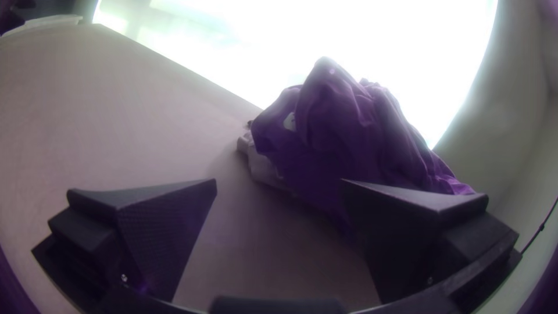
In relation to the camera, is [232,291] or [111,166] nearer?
[232,291]

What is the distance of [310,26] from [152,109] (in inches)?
20.34

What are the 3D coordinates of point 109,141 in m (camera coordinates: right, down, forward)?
(-0.223, 0.011, 0.191)

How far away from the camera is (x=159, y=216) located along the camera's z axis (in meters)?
0.055

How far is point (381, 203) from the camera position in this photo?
0.066 metres

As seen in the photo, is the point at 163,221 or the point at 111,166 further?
the point at 111,166

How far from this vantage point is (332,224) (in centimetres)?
28.7

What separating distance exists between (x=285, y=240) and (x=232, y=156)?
0.157m

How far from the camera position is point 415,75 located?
56.4 centimetres

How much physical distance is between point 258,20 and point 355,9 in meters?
0.323

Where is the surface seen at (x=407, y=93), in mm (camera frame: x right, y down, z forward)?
(450, -139, 592)

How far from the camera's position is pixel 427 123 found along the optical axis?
613mm

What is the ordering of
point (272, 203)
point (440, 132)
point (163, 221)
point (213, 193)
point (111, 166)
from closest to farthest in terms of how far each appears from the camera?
1. point (163, 221)
2. point (213, 193)
3. point (111, 166)
4. point (272, 203)
5. point (440, 132)

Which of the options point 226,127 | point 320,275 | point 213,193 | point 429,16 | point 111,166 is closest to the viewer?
point 213,193

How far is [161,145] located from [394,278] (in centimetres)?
28.9

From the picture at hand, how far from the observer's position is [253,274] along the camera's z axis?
0.536ft

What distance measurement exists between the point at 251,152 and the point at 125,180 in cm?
19.2

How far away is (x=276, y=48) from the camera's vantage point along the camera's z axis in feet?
1.991

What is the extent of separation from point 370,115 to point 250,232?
0.186 metres

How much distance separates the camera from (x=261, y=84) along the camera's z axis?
65.2 cm

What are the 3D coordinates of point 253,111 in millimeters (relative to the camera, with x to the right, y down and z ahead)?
(-68, -55, 510)

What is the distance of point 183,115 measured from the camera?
1.098 ft

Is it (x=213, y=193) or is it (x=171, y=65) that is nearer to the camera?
(x=213, y=193)
